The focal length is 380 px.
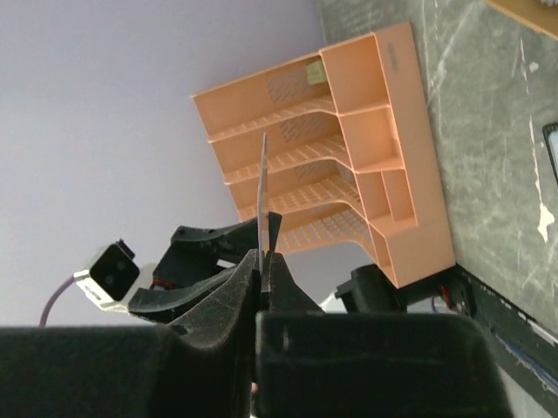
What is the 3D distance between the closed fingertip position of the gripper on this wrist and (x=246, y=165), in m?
0.615

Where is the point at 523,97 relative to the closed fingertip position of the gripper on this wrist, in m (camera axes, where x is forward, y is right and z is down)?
(0.143, 0.197, -0.106)

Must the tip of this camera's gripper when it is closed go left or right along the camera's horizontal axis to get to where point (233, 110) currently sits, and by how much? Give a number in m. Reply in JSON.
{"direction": "left", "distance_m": 0.081}

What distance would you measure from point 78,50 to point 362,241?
2.067 ft

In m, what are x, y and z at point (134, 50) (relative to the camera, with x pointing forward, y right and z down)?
(0.713, -0.273, -0.301)

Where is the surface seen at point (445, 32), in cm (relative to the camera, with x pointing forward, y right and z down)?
(35.9, 16.0, -17.0)

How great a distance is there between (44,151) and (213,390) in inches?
32.48

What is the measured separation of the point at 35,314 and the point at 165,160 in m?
0.445

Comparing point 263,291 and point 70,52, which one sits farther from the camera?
point 70,52

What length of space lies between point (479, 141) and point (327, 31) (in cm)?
43.0

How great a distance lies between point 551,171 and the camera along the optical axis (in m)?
0.292

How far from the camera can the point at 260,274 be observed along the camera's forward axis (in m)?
0.113

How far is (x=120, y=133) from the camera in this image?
29.41 inches

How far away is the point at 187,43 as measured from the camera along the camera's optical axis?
0.723 meters

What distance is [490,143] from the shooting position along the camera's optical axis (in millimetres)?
353

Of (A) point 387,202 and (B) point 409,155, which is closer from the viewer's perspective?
(B) point 409,155

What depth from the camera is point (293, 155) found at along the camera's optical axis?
2.324 feet

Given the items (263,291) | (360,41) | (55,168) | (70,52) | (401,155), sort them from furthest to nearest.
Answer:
(55,168) > (70,52) > (401,155) > (360,41) > (263,291)

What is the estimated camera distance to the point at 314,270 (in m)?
0.896

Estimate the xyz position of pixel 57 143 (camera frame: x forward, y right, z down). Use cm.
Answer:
(73.4, -43.0, -12.8)

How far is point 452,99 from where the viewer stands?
0.389 meters

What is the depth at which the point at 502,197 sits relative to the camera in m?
0.365

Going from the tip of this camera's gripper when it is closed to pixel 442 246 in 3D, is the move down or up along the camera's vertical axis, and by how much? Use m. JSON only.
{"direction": "down", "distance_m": 0.033}

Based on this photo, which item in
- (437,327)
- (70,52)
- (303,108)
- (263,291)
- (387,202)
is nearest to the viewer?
(437,327)

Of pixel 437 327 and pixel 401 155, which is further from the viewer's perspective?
pixel 401 155

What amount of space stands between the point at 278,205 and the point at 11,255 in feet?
1.842

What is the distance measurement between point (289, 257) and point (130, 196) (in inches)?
14.63
